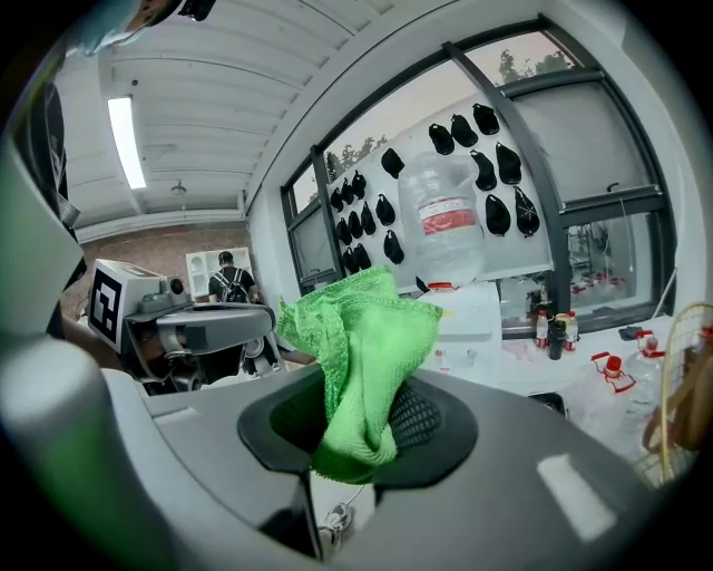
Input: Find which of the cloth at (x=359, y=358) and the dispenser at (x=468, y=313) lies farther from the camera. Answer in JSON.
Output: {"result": "dispenser"}
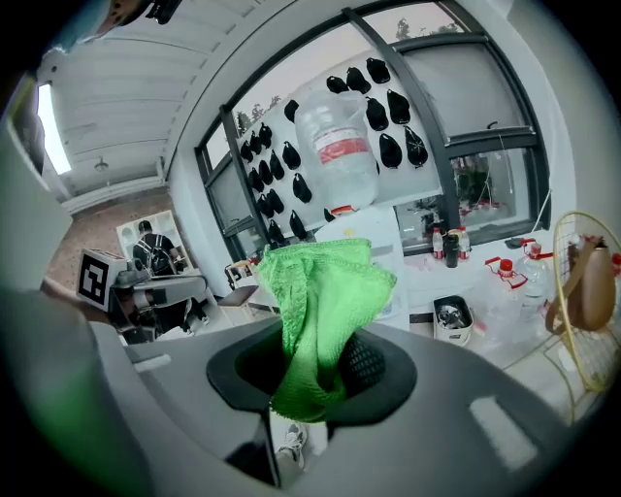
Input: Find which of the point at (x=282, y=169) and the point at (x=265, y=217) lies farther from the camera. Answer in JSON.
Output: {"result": "point at (x=265, y=217)"}
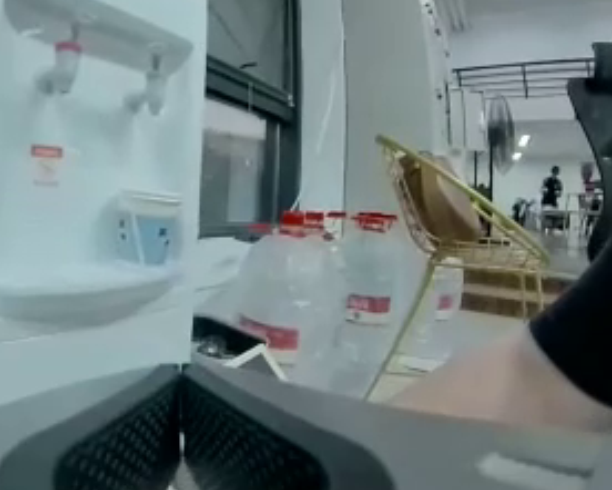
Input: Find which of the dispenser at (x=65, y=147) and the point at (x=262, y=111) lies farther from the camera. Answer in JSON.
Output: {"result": "point at (x=262, y=111)"}
